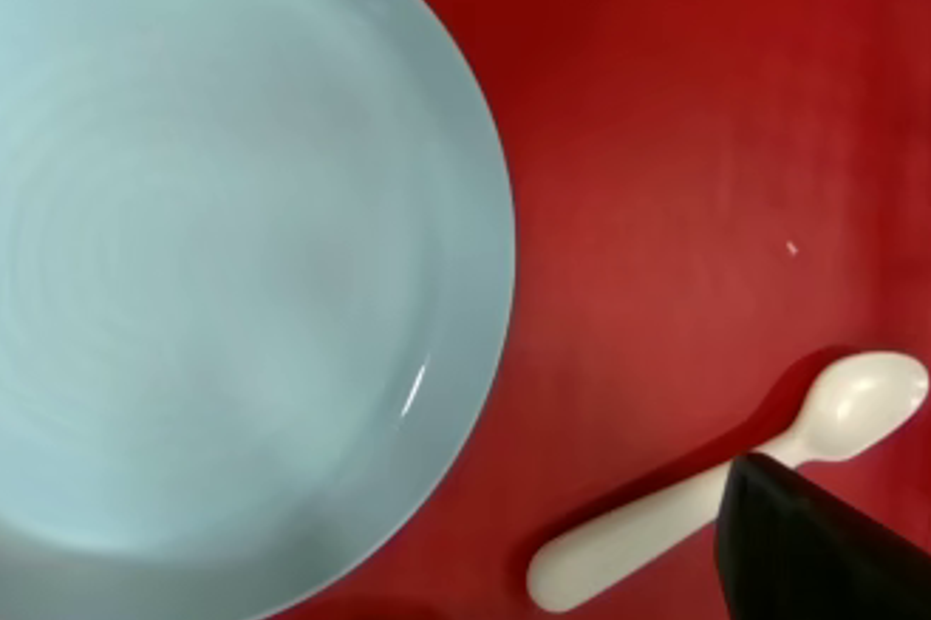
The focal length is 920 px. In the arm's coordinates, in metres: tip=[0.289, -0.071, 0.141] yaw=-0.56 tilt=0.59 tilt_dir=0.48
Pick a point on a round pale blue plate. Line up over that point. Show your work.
Round pale blue plate: at (128, 242)
Where the gripper would land: (146, 328)
Error right in the picture ≈ -0.005 m
Error up in the picture ≈ 0.023 m
Picture right, in the arm's axes = (cos(yaw), sin(yaw)) = (cos(-0.56), sin(-0.56)) = (0.847, -0.531)
Picture up, in the arm's axes = (-sin(yaw), cos(yaw)) = (0.531, 0.847)
Move = error right × picture right + error up × picture up = -0.005 × (0.847, -0.531) + 0.023 × (0.531, 0.847) = (0.008, 0.022) m
Goal = tip + move = (0.289, -0.071) + (0.008, 0.022) = (0.297, -0.049) m
Distance to move = √(0.008² + 0.022²) = 0.023 m
Lined up to begin with (within 0.02 m)? 0.023 ≥ 0.02, so no
